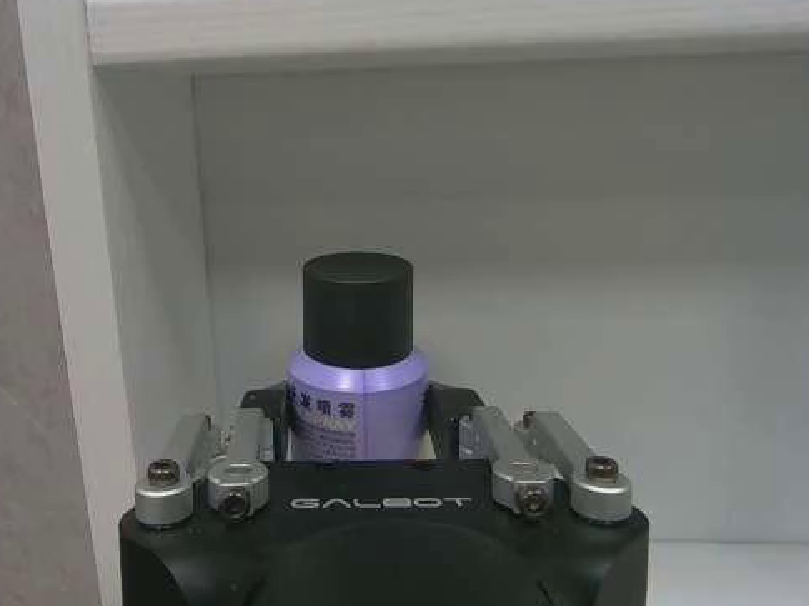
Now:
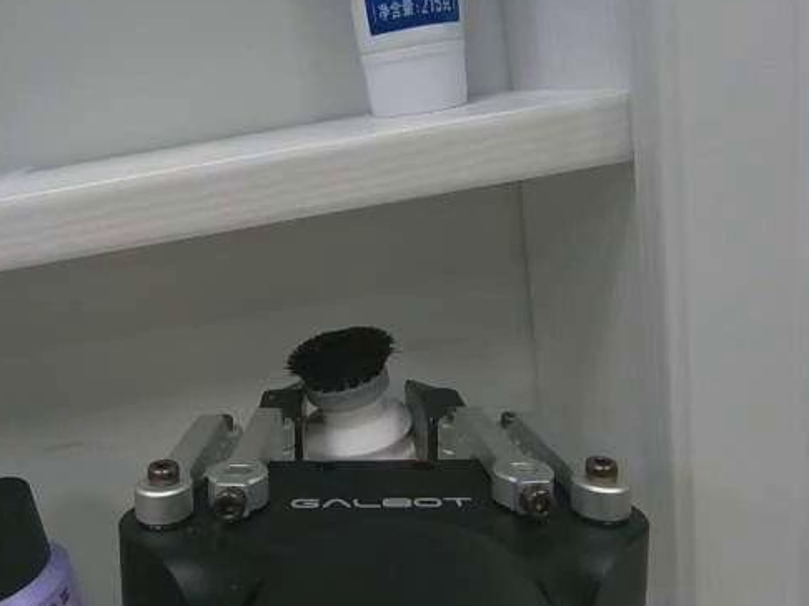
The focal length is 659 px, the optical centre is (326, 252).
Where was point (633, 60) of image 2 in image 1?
out of view
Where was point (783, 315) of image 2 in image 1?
out of view
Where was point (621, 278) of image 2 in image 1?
out of view
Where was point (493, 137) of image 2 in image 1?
out of view
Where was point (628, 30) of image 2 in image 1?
out of view
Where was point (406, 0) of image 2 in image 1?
out of view
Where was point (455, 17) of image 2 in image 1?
out of view
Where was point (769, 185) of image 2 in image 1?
out of view
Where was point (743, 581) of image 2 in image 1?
out of view
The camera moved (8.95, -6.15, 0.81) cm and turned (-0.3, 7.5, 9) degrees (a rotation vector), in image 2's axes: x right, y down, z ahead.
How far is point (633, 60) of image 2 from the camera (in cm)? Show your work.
Match in image 1: out of view, so can't triangulate
Estimated depth ≈ 15.3 cm
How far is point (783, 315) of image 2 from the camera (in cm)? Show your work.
Match in image 1: out of view, so can't triangulate
Estimated depth ≈ 15.5 cm
